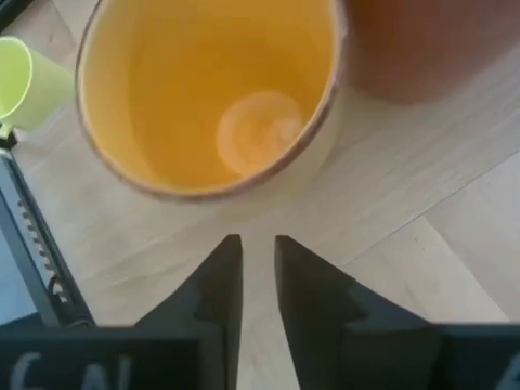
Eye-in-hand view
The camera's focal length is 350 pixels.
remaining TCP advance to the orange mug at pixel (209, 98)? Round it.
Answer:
0.09 m
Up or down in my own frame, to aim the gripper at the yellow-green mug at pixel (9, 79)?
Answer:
up
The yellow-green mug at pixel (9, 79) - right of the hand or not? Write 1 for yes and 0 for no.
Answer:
0
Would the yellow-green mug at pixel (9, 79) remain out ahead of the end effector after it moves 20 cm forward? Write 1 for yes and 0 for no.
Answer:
1
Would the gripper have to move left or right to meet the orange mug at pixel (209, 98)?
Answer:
left
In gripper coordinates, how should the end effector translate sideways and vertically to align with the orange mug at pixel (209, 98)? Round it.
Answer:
left by 0.02 m; up by 0.04 m
